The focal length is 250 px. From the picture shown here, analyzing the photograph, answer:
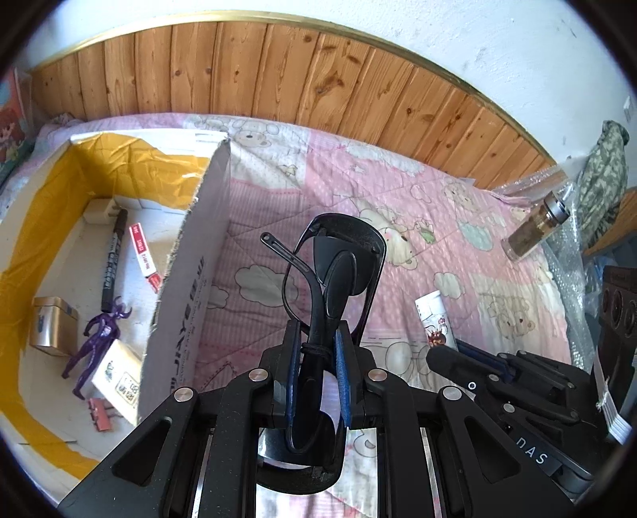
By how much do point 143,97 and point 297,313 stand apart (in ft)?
1.721

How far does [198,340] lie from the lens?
191 mm

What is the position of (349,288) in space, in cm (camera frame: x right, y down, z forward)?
(1.9, 1.4, 13.9)

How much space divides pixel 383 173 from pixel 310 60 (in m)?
0.248

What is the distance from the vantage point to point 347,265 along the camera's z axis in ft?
0.471

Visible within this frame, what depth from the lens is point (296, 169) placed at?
35.6cm

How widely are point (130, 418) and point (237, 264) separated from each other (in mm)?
189

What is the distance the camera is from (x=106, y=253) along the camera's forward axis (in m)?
0.208

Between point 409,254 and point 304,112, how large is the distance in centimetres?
32.9

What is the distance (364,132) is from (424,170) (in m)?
0.152

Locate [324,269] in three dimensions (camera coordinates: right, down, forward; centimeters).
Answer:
(0.5, 0.3, 14.1)

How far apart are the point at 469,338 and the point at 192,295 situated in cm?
32.9

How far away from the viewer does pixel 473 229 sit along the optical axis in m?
0.416

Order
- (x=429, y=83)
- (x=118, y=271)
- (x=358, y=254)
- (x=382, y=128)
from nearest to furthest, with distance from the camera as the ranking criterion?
1. (x=358, y=254)
2. (x=118, y=271)
3. (x=429, y=83)
4. (x=382, y=128)

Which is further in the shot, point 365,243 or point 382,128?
point 382,128

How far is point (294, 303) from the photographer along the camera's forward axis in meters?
0.247

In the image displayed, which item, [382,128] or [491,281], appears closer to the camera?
[491,281]

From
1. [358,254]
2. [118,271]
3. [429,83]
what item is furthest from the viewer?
[429,83]

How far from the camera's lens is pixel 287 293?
0.250 meters

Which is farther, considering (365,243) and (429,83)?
(429,83)

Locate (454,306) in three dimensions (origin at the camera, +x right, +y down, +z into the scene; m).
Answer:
(0.193, 0.058, 0.301)

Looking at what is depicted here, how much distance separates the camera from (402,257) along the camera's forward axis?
0.319 metres

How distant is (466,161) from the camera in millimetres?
482
